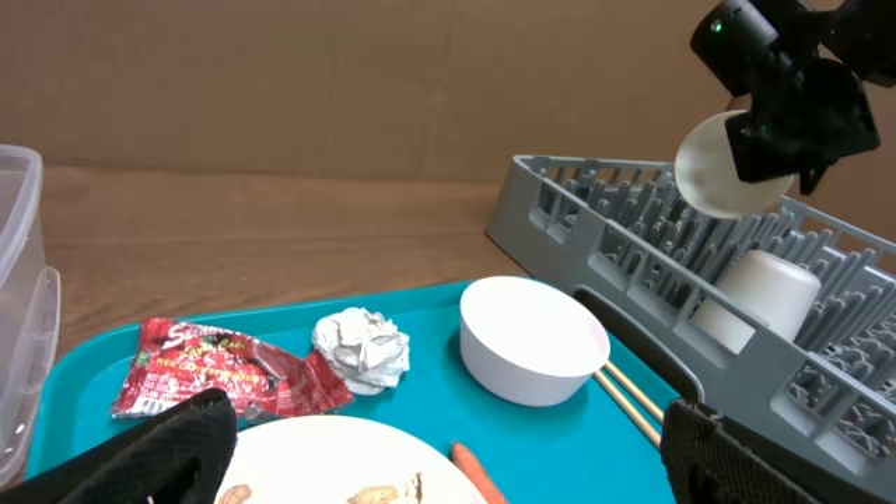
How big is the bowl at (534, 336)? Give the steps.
True span ≈ 11.7 cm
Edges: (461, 340), (608, 340)
Span in pixels = 608 - 461 = 147 px
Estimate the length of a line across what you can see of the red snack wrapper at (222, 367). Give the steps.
True span ≈ 11.3 cm
Edges: (131, 367), (331, 369)
Span in pixels = √((331 - 131)² + (369 - 367)²) = 200 px
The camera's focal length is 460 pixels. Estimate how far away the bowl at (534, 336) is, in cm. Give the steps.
Distance = focal length × true span / span in pixels = 460 × 11.7 / 147 = 36.6 cm
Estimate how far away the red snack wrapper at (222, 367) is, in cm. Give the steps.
Distance = focal length × true span / span in pixels = 460 × 11.3 / 200 = 26.0 cm
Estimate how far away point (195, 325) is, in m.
0.289
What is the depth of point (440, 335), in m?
0.389
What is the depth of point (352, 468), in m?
0.253
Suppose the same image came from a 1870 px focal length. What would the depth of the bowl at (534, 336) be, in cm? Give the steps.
Distance = focal length × true span / span in pixels = 1870 × 11.7 / 147 = 148.8 cm
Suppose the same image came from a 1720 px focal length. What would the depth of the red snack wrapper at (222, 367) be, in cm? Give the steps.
Distance = focal length × true span / span in pixels = 1720 × 11.3 / 200 = 97.2 cm
